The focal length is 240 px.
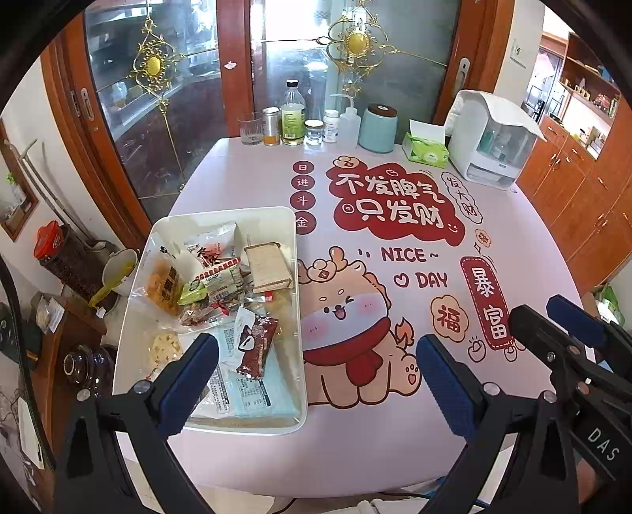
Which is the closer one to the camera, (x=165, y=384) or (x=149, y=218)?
(x=165, y=384)

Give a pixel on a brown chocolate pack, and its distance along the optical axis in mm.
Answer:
(257, 346), 272 mm

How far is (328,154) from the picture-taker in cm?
63.5

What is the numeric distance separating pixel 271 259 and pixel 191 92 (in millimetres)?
780

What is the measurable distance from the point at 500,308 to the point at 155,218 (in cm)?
141.4

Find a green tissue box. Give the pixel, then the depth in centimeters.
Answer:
[424, 148], 60.8 centimeters

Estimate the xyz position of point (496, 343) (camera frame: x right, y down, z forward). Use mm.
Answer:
(339, 141, 343)

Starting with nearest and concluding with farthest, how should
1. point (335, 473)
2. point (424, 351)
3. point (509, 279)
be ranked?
point (424, 351)
point (335, 473)
point (509, 279)

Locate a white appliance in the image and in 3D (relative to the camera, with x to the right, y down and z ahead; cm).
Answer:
[489,142], at (51.5, -36.6, 50.4)

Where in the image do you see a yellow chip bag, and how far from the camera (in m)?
[160,282], 0.295 m

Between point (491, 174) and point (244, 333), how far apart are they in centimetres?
82.3

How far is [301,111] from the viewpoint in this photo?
1.880 feet

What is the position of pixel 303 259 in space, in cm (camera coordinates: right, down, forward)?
(-2.0, -1.4, 42.5)

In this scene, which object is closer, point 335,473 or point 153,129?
point 335,473

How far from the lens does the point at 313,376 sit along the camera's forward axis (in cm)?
31.4

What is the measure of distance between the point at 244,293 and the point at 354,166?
1.523ft

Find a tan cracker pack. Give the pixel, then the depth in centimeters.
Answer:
(266, 265), 36.1 centimeters

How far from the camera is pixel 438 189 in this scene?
1.899ft

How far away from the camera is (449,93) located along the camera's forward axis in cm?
54.6

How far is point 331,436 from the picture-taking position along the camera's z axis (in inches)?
10.51

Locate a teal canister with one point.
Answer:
(378, 128)

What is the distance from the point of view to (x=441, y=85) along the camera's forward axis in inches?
21.39

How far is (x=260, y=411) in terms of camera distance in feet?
0.785
